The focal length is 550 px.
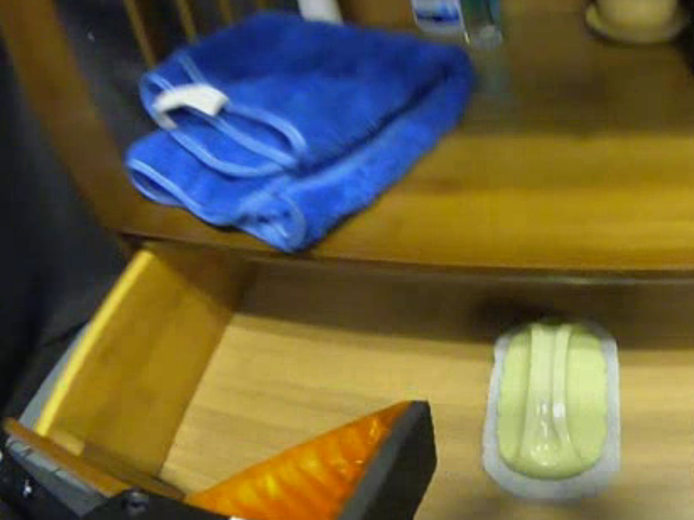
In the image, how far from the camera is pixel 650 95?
0.29 m

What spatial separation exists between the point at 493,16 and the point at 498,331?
0.28 metres

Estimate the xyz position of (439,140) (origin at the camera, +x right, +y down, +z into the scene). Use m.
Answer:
(0.054, -0.081, 0.320)

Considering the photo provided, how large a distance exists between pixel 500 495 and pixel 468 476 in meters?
0.02

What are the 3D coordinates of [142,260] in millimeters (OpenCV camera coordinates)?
(-136, 5, 344)

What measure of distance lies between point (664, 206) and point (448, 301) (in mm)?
168

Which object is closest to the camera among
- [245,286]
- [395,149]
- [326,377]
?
[395,149]

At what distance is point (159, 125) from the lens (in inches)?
13.50

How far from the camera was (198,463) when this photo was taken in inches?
13.41

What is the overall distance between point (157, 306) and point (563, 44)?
369mm

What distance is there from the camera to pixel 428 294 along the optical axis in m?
0.37

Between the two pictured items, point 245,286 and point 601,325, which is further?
point 245,286

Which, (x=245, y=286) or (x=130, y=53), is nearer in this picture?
(x=130, y=53)

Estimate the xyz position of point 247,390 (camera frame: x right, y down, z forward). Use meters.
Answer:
(-0.073, 0.100, 0.365)

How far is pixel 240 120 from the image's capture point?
0.30 metres

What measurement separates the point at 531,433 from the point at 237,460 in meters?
0.19

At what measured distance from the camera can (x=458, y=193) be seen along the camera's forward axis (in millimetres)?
279

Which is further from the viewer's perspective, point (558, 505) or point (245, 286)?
point (245, 286)

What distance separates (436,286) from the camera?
1.224ft

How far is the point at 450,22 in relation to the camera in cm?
42.7

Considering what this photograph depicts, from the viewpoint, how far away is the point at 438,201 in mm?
280

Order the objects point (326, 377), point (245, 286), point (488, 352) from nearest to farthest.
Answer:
point (488, 352), point (326, 377), point (245, 286)

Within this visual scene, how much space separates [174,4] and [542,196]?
0.31 metres
